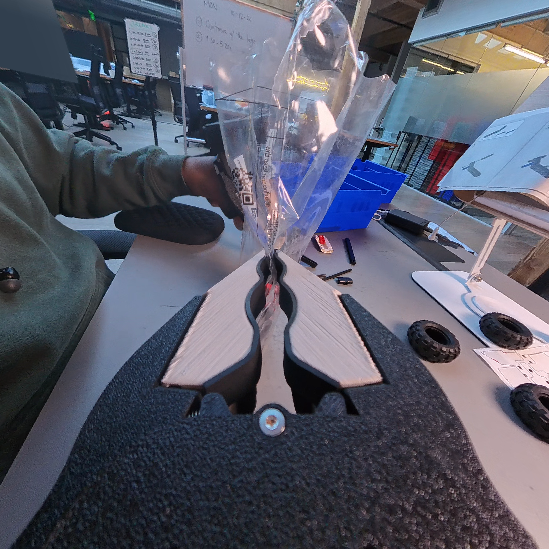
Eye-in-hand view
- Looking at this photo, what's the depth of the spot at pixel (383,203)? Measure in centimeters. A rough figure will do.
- 83 centimeters
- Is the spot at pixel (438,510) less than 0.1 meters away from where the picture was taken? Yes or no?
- yes
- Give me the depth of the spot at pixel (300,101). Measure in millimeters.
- 121 millimeters
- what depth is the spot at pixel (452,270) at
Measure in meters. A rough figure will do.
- 0.48 meters
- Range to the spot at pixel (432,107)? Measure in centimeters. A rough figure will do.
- 433 centimeters
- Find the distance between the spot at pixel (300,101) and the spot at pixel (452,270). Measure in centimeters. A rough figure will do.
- 51 centimeters
